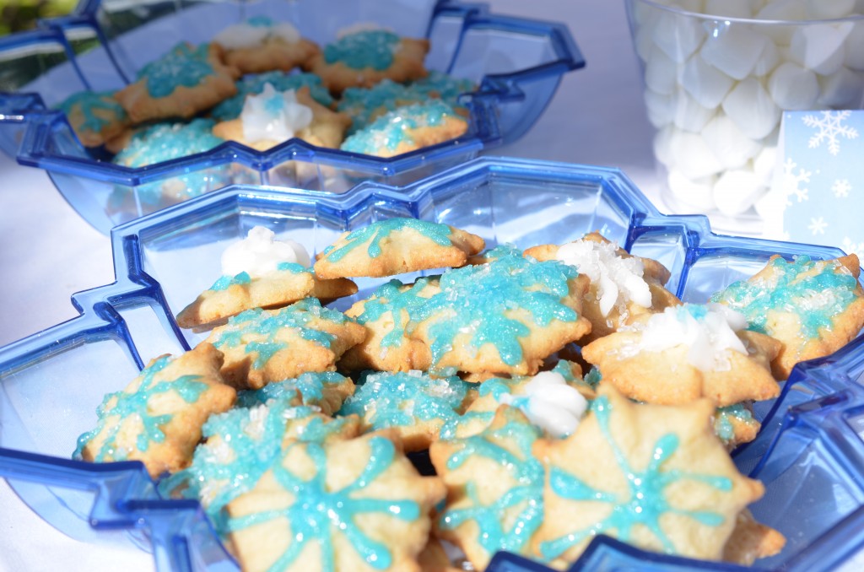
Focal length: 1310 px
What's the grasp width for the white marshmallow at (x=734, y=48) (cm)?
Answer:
To fit around the white marshmallow at (x=734, y=48), the fingers should spread 2.8 cm.
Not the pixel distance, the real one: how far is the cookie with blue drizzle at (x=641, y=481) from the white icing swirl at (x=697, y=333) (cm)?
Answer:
The actual distance between the cookie with blue drizzle at (x=641, y=481) and the white icing swirl at (x=697, y=333) is close to 6.6 cm.
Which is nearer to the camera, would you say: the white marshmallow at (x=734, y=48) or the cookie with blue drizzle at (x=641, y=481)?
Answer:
For the white marshmallow at (x=734, y=48) versus the cookie with blue drizzle at (x=641, y=481), closer to the camera is the cookie with blue drizzle.
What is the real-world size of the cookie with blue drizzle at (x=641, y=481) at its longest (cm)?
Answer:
End to end, the cookie with blue drizzle at (x=641, y=481) spans about 5.6 cm.
